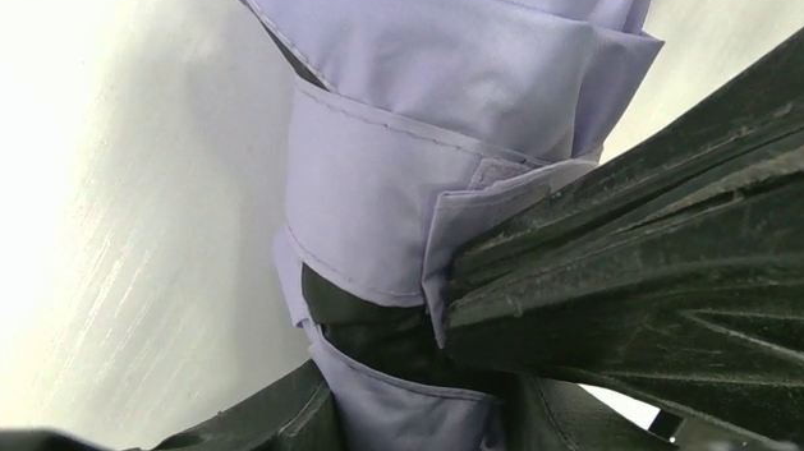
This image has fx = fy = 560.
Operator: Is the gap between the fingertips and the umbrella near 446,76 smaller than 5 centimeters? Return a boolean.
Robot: false
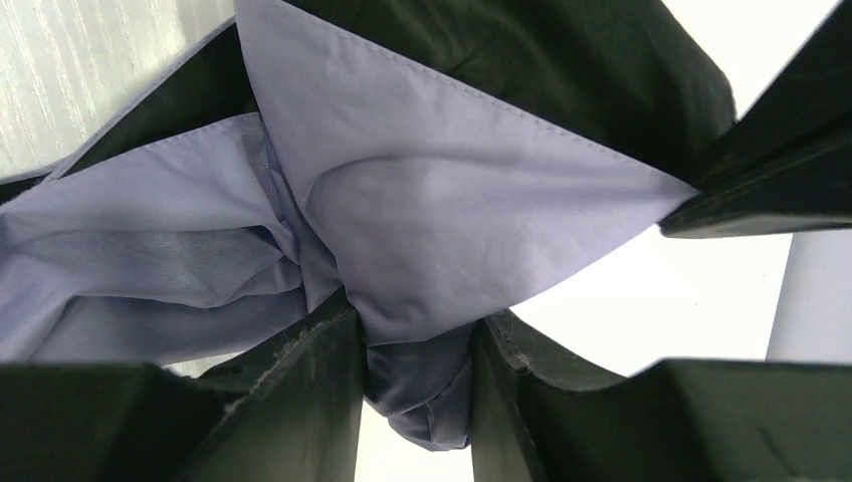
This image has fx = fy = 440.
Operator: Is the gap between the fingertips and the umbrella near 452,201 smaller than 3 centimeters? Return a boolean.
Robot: false
